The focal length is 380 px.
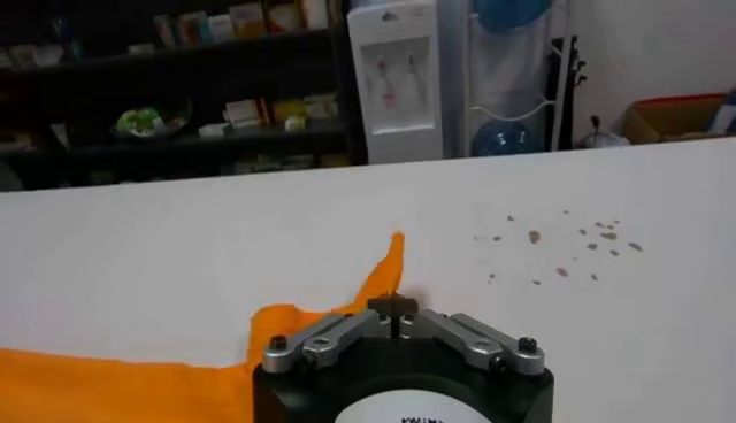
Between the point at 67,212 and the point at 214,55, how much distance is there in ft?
4.843

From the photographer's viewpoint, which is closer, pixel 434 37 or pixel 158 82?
pixel 434 37

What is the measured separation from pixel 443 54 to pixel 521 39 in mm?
323

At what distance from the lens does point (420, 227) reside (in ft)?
1.106

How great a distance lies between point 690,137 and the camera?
151.9 cm

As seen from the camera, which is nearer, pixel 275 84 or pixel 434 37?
pixel 434 37

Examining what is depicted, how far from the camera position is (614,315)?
231 millimetres

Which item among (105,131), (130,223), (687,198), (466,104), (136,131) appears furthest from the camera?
(105,131)

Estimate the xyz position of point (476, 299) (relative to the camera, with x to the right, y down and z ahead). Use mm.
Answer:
(72, 59, 258)

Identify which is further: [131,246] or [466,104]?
[466,104]

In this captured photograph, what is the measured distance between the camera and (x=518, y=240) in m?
0.303

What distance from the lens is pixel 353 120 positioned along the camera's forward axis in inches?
63.99

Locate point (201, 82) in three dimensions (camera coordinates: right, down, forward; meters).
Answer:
(-0.813, -0.624, 1.786)

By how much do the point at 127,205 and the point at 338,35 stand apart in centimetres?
113.0

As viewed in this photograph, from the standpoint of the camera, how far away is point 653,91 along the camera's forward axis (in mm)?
1602

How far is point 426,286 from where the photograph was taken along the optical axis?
275 mm

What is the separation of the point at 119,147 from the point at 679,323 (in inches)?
79.96

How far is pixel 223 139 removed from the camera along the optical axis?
1.627m

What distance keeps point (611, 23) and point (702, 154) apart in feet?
4.780

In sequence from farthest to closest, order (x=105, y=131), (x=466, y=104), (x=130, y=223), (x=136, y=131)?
(x=105, y=131) > (x=136, y=131) > (x=466, y=104) > (x=130, y=223)

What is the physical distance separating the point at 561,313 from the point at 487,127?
4.764ft

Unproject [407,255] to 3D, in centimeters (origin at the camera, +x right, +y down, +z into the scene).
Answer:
(2.9, 3.5, 30.7)

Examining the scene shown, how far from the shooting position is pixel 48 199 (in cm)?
51.5
